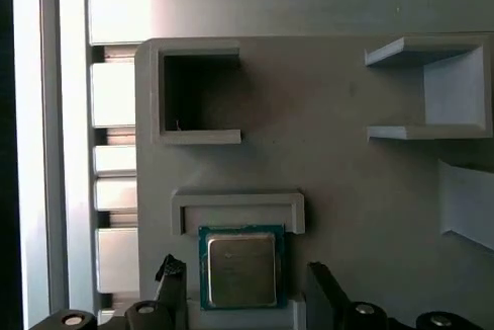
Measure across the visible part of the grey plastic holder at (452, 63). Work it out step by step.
Physical size ≈ 3.8 cm
Edge pixels: (427, 37), (429, 139)
Size in pixels = sqrt((429 - 427)^2 + (139 - 37)^2) = 102 px
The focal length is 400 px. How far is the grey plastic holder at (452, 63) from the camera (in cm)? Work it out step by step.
Distance = focal length * physical size / size in pixels = 400 * 3.8 / 102 = 14.9 cm
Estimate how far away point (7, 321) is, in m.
1.045
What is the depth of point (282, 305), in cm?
17.5
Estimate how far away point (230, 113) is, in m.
0.187
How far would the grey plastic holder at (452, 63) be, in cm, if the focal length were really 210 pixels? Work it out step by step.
Distance = focal length * physical size / size in pixels = 210 * 3.8 / 102 = 7.8 cm
